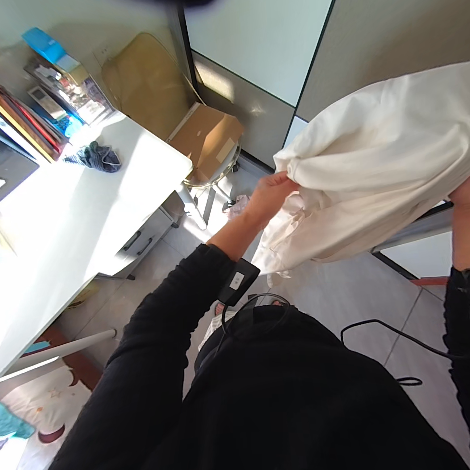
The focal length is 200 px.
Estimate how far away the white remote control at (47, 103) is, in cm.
67.8
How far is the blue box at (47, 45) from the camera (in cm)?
58.2
